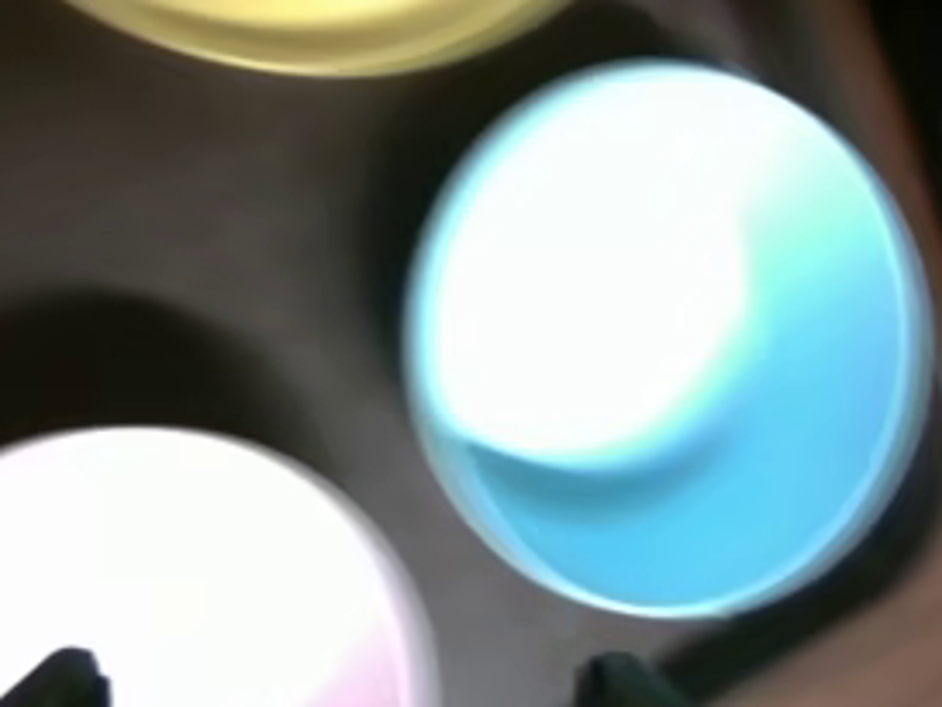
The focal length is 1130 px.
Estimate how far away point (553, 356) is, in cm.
28.3
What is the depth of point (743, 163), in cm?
28.0
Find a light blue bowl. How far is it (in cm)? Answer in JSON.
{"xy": [674, 519], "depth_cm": 27.2}
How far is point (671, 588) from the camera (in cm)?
24.8
